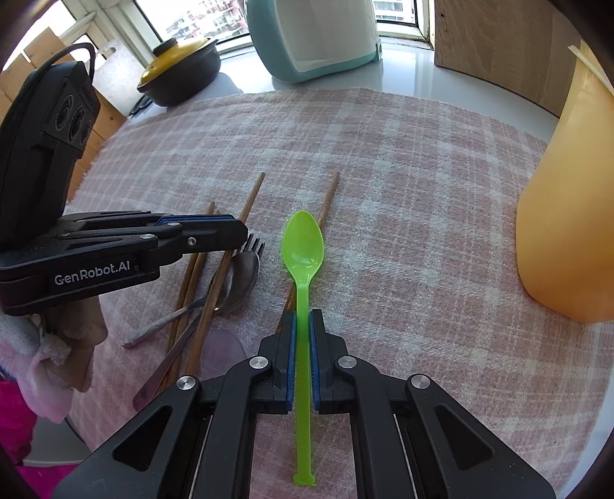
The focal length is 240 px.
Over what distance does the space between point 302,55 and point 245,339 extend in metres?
0.277

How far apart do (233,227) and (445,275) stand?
0.131m

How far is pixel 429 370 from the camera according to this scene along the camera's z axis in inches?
4.23

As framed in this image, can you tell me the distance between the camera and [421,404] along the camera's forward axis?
5.4cm

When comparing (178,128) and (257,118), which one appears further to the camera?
(178,128)

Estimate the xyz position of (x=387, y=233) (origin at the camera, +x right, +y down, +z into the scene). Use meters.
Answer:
(0.054, -0.014, 0.142)

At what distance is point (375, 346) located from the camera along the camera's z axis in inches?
4.77

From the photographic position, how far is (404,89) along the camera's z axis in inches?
7.61

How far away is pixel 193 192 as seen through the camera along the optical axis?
202mm

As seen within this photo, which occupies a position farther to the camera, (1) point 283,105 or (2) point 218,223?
(1) point 283,105

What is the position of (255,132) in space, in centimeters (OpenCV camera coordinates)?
(-4.7, -12.3, 21.1)

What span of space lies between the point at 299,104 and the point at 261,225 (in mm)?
146

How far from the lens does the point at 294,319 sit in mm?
112

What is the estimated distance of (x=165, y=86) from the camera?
26.7cm

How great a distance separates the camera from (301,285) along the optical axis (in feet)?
0.425

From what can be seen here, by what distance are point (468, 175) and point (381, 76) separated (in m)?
0.169

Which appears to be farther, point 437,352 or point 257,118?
point 257,118

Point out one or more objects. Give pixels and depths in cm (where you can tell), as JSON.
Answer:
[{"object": "green plastic spoon", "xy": [302, 247], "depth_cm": 13.9}, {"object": "yellow lid", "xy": [173, 55]}, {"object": "metal spoon", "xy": [241, 278], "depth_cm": 15.0}, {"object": "cup", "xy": [567, 214]}]
